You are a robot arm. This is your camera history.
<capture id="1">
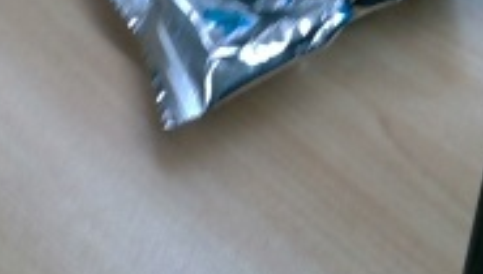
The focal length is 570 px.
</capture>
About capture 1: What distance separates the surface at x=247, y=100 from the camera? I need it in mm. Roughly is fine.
172 mm
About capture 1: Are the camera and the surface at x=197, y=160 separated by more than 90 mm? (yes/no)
yes
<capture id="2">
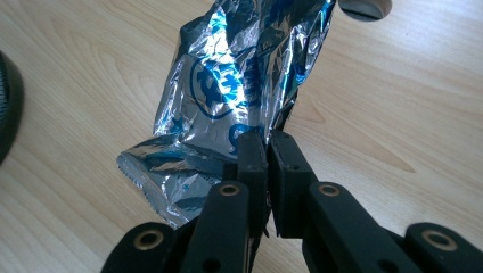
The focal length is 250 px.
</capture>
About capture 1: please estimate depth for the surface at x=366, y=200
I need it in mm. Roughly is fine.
164 mm
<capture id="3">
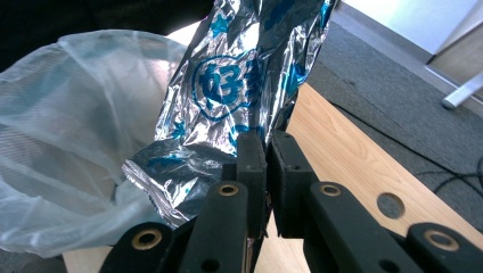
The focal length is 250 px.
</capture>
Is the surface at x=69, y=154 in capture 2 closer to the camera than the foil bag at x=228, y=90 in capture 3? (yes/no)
no
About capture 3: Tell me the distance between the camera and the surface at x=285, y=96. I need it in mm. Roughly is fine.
112 mm
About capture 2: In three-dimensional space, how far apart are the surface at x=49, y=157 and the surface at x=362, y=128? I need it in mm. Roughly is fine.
247 mm
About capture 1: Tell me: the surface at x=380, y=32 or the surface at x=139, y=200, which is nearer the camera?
the surface at x=139, y=200
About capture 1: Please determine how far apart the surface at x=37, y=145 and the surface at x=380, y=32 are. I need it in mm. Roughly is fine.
115 mm
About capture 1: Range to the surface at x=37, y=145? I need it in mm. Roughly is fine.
150 mm
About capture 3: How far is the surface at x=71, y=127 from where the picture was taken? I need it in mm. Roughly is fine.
316 mm
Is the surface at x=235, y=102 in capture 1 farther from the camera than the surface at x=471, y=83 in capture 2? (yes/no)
no
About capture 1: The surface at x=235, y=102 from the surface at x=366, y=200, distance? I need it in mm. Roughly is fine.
45 mm
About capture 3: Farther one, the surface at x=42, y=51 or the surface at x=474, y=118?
the surface at x=474, y=118
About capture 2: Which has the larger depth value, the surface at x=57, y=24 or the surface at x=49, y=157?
the surface at x=57, y=24
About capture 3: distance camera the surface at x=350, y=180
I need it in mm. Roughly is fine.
478 mm
